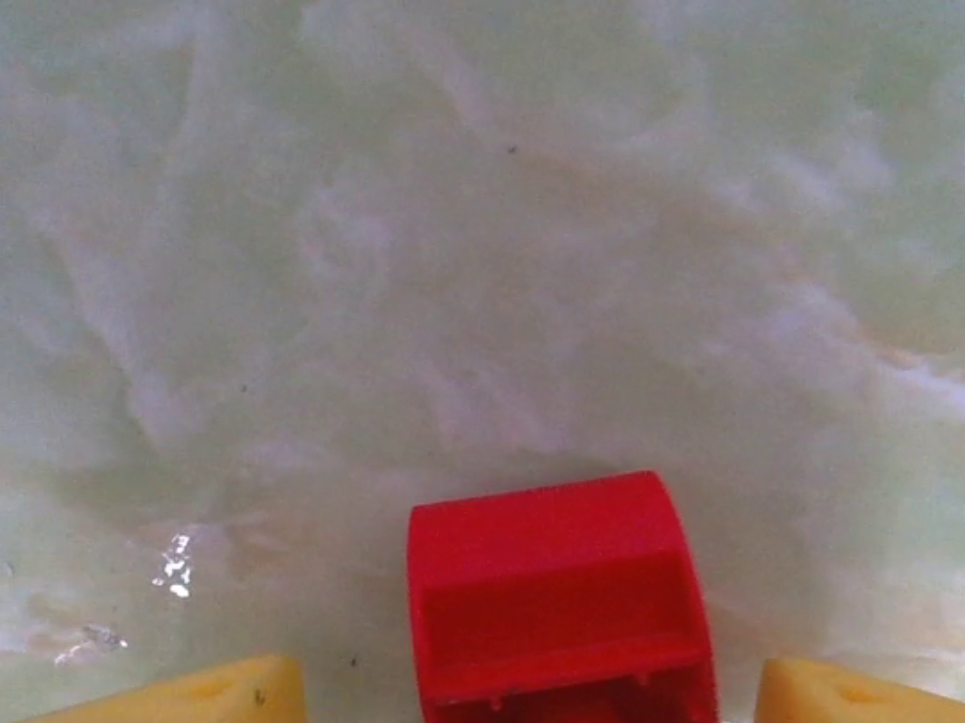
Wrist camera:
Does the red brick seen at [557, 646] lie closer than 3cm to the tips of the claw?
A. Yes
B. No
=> A.
